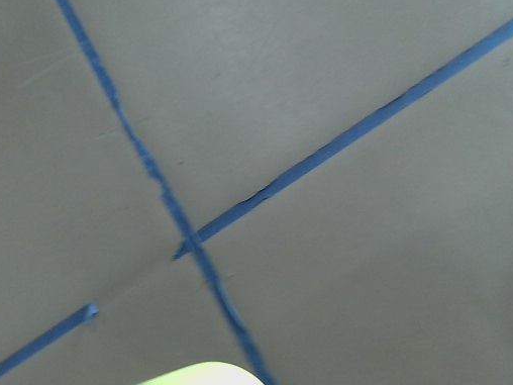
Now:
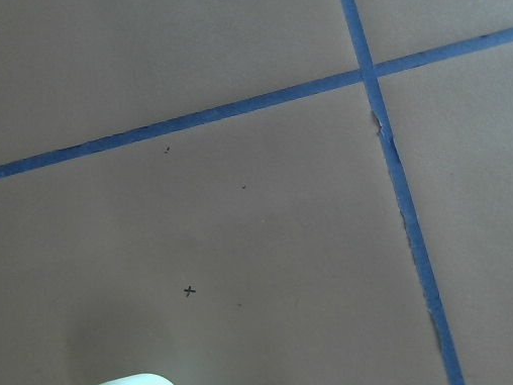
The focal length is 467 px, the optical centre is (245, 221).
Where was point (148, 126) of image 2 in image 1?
[467, 52]
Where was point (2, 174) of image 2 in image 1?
[326, 156]
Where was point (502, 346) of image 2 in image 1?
out of view
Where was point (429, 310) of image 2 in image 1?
out of view
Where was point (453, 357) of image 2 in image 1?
out of view
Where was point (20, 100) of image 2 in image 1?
[314, 80]
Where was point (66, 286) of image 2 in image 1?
[450, 244]
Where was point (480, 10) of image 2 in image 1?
out of view
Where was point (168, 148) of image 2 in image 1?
[500, 64]
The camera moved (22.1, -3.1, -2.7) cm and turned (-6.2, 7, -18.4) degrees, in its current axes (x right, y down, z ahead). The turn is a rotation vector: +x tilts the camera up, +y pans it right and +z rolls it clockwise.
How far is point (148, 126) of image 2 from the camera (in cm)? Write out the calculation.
In image 1: (467, 52)
Lens distortion: small
Without the rotation = (467, 52) rotated by (6.2, -7, 18.4) degrees = (456, 74)
Shift in x = 456 - 148 = 308 px
Pixels from centre = 456 - 245 = 211 px
Depth = (focal length × move right - pixels from centre × move ahead) / shift = (467 × 22.1 - 211 × (-2.7)) / 308 = (10320.7 - (-569.7)) / 308 = 10890.4 / 308 = 35.4 cm
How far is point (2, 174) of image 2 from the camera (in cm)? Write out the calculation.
In image 1: (326, 156)
Lens distortion: small
Without the rotation = (326, 156) rotated by (6.2, -7, 18.4) degrees = (294, 126)
Shift in x = 294 - 2 = 292 px
Pixels from centre = 294 - 245 = 49 px
Depth = (focal length × move right - pixels from centre × move ahead) / shift = (467 × 22.1 - 49 × (-2.7)) / 292 = (10320.7 - (-132.3)) / 292 = 10453 / 292 = 35.8 cm
